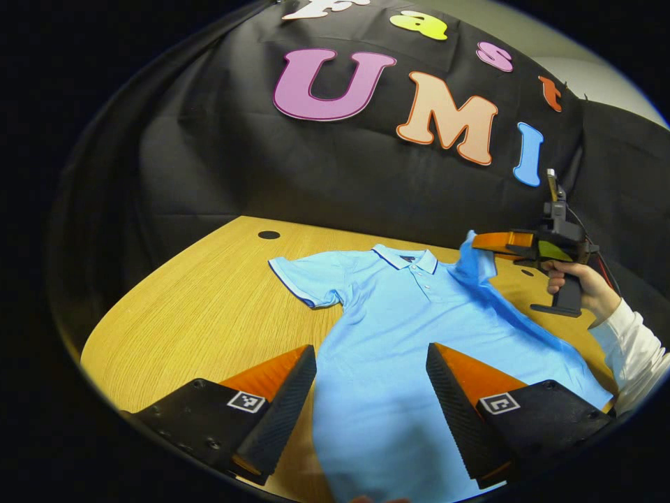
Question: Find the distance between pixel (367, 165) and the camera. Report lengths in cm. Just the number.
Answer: 56.1

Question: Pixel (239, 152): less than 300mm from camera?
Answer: no

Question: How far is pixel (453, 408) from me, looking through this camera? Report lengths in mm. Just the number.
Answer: 70

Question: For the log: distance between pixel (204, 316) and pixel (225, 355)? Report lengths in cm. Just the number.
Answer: 7.5

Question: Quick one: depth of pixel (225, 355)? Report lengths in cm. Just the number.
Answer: 19.4

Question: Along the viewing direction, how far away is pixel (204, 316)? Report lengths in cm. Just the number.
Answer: 24.1

